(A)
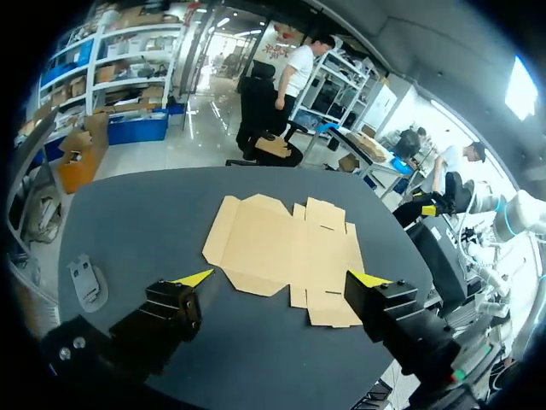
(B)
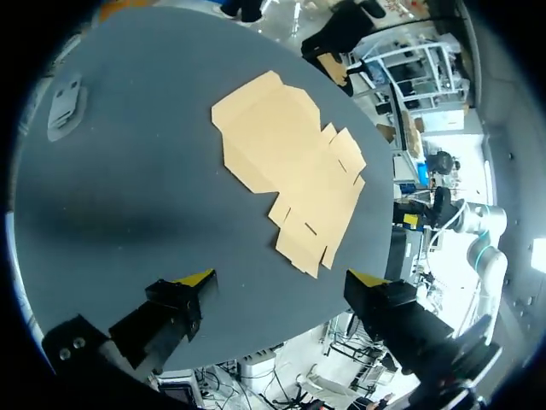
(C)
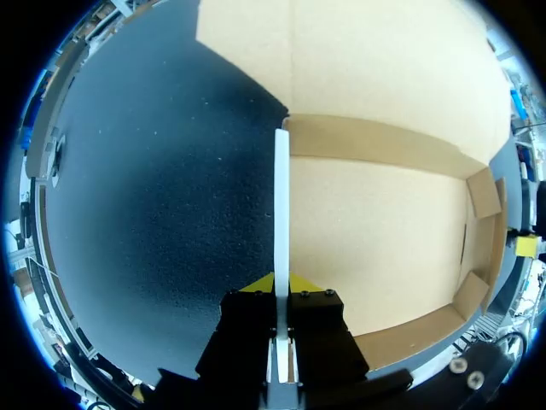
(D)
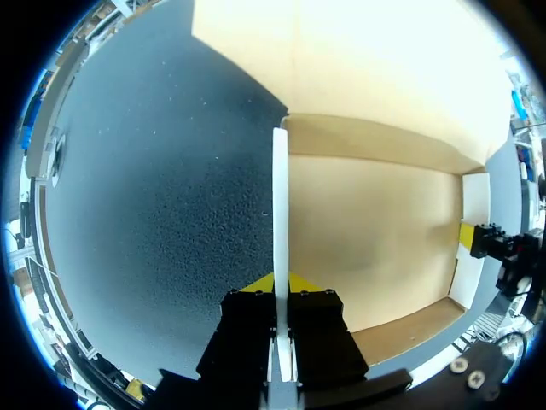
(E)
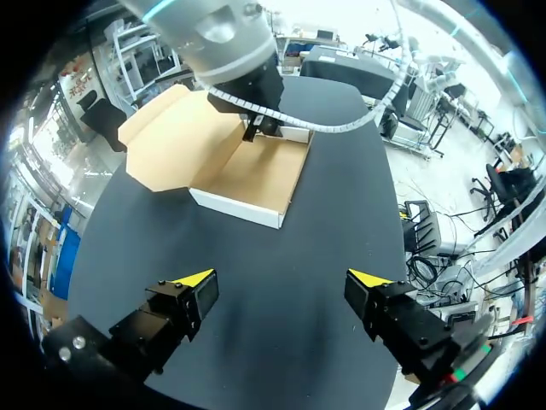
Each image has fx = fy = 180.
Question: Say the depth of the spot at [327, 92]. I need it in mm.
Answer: 506 millimeters.

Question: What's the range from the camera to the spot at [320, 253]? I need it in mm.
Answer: 237 millimeters.

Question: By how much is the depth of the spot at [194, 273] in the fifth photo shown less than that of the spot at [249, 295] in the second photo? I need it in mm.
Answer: 55 millimeters.

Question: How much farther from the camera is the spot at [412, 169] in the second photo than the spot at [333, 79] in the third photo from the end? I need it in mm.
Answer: 1290 millimeters.

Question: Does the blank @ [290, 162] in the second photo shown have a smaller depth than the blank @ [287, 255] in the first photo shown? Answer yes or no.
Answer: Yes.

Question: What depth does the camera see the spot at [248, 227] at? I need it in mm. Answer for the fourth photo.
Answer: 109 millimeters.

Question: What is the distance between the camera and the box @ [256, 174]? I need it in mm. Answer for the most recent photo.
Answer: 306 millimeters.

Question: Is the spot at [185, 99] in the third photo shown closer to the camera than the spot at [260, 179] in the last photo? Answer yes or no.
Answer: Yes.

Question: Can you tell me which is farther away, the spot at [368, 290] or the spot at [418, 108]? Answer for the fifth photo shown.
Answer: The spot at [418, 108].

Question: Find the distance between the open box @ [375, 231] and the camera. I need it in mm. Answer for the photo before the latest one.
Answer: 107 millimeters.

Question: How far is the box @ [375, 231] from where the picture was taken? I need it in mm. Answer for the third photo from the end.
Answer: 111 millimeters.

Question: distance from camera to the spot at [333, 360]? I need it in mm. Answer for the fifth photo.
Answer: 160 millimeters.

